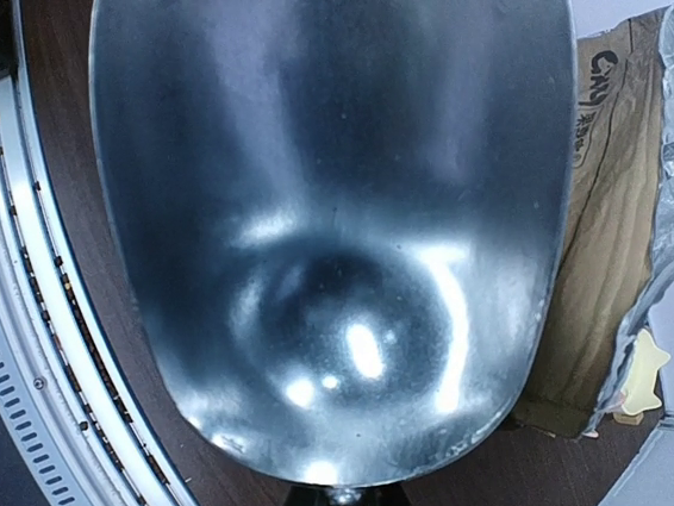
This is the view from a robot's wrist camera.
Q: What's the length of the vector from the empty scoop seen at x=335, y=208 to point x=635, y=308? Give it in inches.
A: 2.7
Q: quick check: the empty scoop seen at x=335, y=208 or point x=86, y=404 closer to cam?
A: empty scoop seen at x=335, y=208
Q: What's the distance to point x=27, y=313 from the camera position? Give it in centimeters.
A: 27.5
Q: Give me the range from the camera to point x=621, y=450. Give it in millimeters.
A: 495
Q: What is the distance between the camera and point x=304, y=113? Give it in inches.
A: 2.8
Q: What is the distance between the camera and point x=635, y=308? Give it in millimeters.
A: 71
